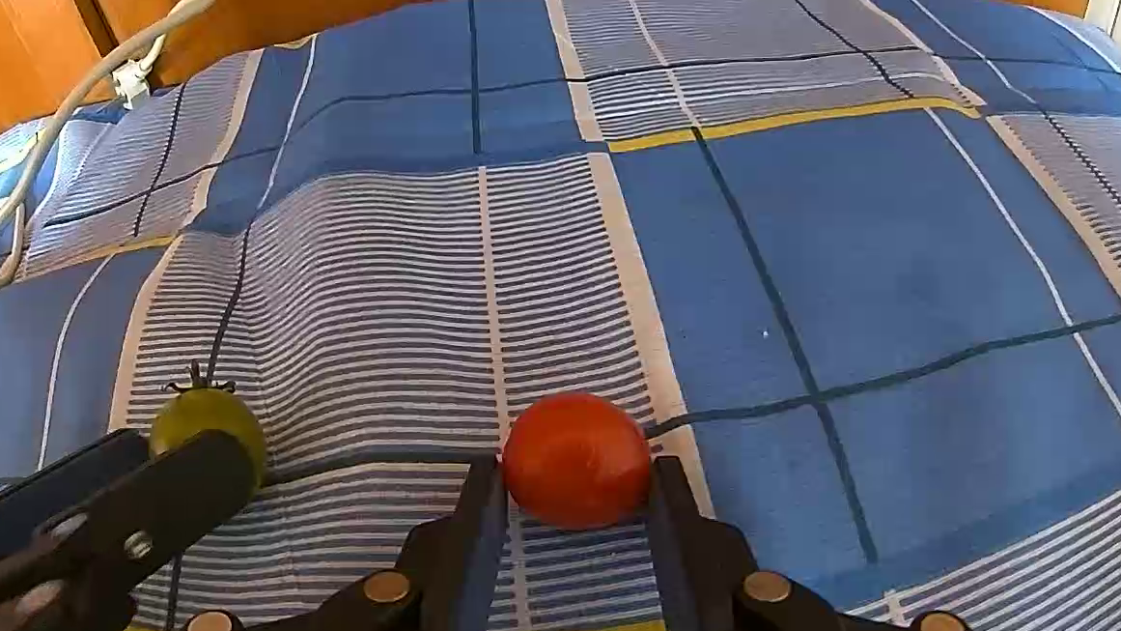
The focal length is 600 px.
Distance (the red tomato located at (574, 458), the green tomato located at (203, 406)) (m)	0.089
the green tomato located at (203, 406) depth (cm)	12.1
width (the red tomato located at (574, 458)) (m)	0.029
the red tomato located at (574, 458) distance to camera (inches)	4.3
